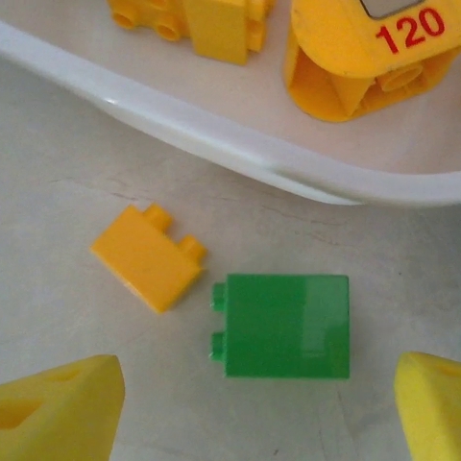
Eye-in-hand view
Q: In the camera's view, which way would the orange lego located at 158,268 need to slide to line up with the green lego located at 287,321: right or left? Answer in JSON.
A: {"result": "right"}
Q: Imagine a barrier running down the right edge of the frame. Which would be nearer to it sideways, the orange lego located at 158,268 or the green lego located at 287,321? Answer in JSON.
A: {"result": "the green lego"}
